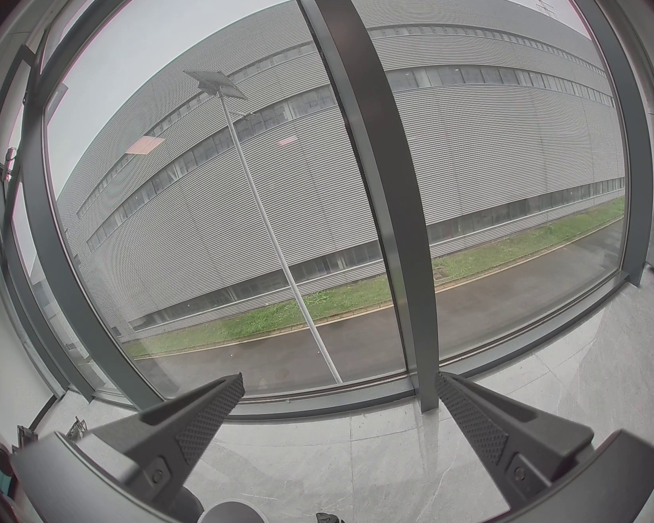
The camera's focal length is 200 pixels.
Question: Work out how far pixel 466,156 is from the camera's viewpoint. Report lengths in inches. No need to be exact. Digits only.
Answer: 18

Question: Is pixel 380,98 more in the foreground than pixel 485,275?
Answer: yes

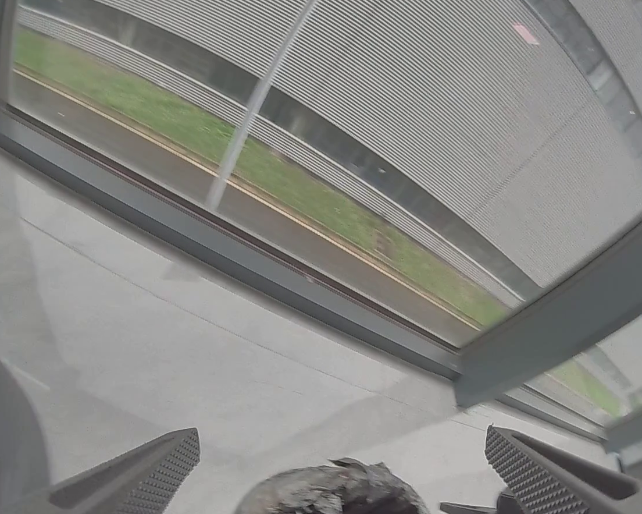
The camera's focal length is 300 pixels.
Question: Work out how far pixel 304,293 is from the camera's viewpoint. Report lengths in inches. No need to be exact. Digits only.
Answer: 26

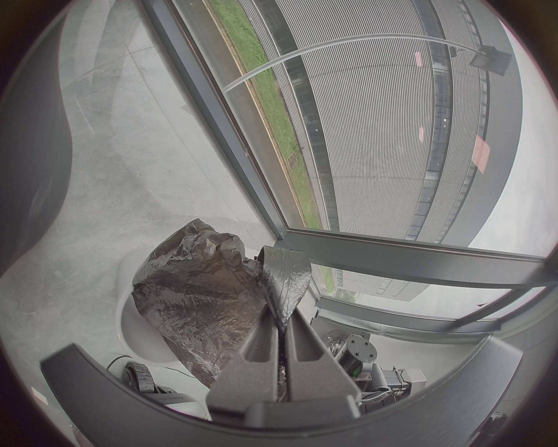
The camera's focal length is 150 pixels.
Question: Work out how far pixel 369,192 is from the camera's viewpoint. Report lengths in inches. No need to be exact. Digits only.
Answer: 20

